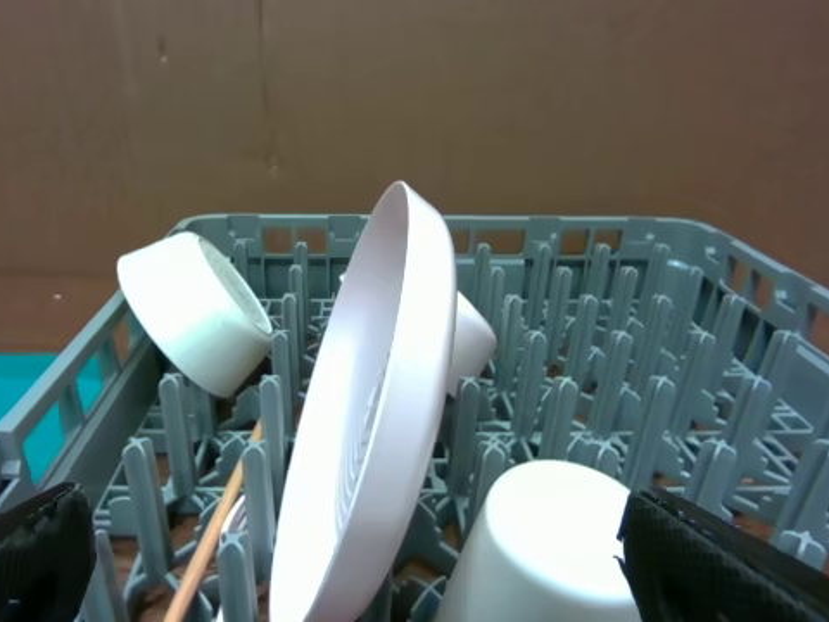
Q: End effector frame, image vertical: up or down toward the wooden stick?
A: Down
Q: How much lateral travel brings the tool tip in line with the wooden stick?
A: Left 71 mm
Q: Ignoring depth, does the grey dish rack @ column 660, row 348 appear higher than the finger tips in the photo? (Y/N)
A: Y
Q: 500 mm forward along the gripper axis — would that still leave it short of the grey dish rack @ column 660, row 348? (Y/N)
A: N
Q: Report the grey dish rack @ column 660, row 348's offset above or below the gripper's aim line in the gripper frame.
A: Down 130 mm
